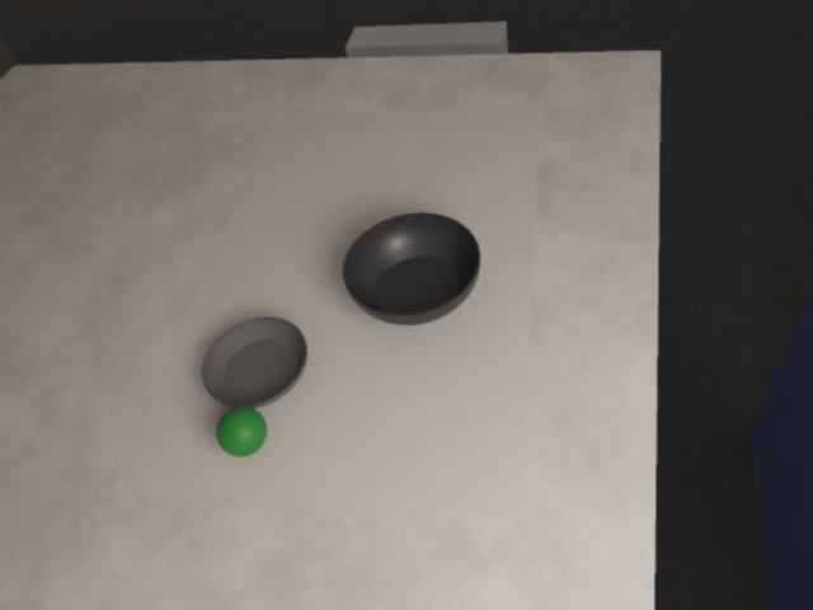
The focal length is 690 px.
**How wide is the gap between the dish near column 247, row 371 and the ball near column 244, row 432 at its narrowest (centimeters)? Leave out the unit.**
0.4

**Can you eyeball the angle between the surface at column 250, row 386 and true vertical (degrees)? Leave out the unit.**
90

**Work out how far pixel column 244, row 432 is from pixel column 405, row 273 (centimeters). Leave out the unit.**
22.5

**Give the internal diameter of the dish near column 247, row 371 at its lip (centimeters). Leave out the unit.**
9.8

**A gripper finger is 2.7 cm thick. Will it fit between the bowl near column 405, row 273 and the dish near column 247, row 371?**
Yes.

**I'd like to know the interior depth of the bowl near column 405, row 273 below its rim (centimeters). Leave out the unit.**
3.8

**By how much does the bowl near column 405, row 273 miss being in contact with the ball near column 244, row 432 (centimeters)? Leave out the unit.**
12.8

